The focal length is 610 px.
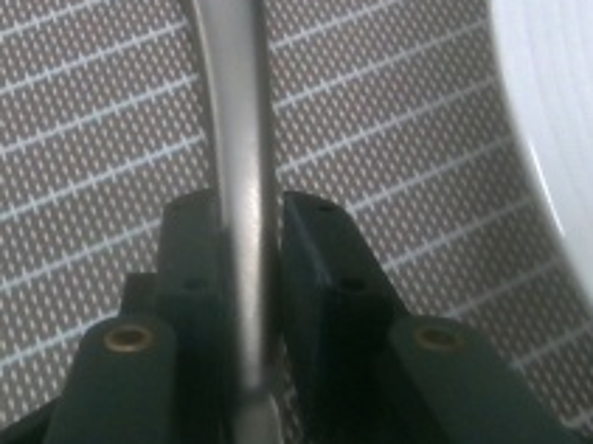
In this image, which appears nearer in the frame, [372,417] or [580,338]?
[372,417]

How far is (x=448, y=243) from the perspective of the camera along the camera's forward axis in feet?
0.40

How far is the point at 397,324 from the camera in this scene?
0.08 m

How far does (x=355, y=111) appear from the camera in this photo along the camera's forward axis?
0.413ft

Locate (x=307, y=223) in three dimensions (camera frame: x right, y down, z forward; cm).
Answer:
(0.1, 0.0, 8.7)

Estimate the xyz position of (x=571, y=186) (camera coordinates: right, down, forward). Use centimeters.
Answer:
(3.6, -0.5, 8.9)

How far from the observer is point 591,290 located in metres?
0.08

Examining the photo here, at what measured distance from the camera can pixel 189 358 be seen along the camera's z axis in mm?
75

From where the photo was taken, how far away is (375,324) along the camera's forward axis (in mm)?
76

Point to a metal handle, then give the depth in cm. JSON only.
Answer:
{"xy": [231, 80], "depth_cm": 10.0}

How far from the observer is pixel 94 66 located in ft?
0.39

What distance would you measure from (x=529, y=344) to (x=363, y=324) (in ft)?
0.18

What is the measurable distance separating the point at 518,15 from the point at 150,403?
0.08 m

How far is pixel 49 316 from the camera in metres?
0.10

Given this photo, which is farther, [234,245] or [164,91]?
[164,91]

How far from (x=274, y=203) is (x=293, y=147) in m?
0.03

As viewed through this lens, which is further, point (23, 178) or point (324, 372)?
point (23, 178)

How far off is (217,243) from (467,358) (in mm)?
35
